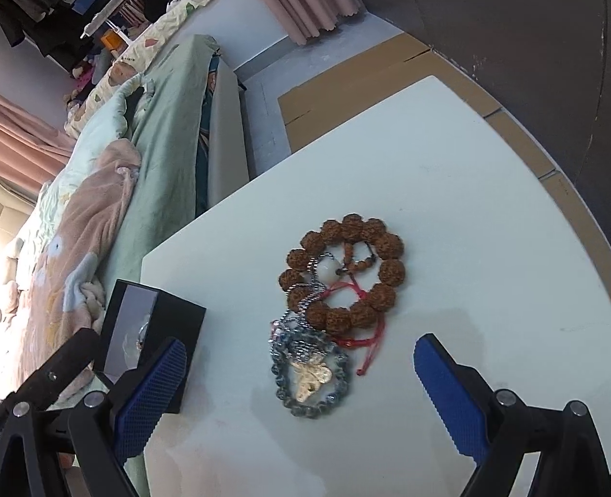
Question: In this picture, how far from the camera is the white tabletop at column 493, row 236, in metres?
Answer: 0.173m.

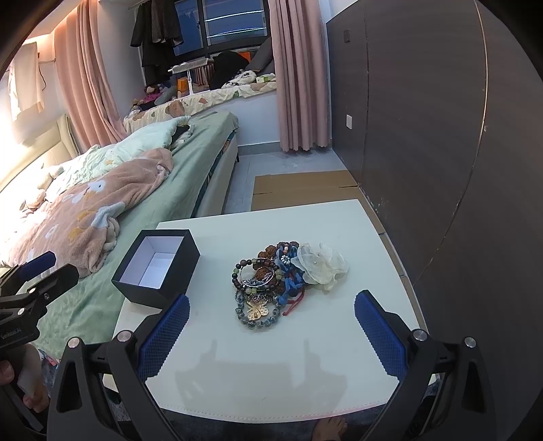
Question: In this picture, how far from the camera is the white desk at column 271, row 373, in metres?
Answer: 0.202m.

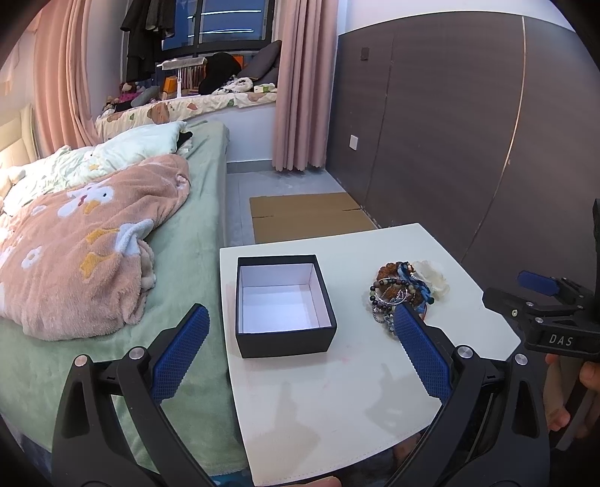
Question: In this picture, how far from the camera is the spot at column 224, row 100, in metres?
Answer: 1.413m.

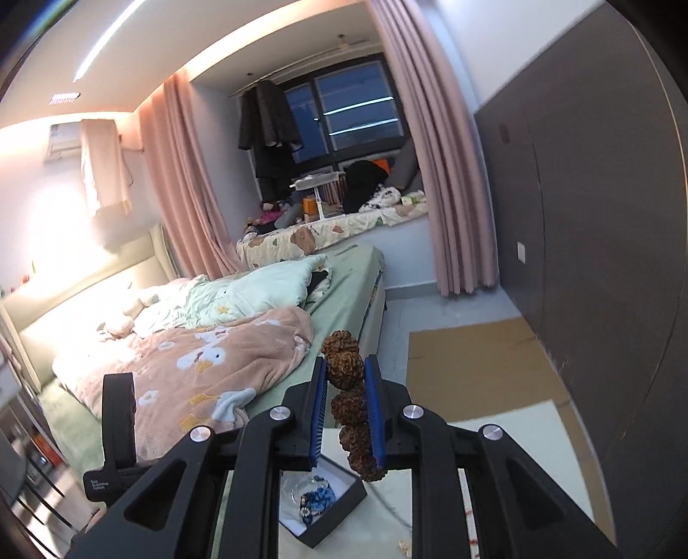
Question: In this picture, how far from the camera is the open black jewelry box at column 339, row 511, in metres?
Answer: 0.253m.

